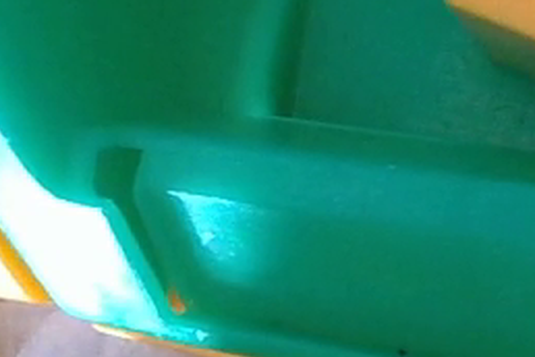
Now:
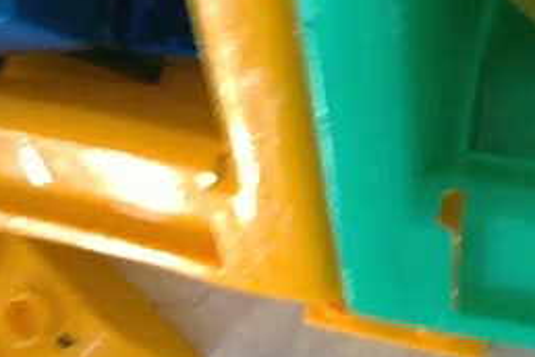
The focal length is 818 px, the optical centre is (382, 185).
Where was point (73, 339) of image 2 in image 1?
out of view
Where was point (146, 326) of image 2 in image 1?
out of view
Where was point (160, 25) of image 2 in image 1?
out of view
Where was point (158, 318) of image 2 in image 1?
out of view
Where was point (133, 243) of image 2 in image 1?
out of view
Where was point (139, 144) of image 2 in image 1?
out of view
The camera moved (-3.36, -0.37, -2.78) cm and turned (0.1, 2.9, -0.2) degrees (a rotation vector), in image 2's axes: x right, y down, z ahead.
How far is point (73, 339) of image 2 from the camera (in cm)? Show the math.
Match in image 1: out of view, so can't triangulate
Estimated depth ≈ 13.9 cm
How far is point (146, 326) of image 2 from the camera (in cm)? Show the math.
Match in image 1: out of view, so can't triangulate
Estimated depth ≈ 14.8 cm
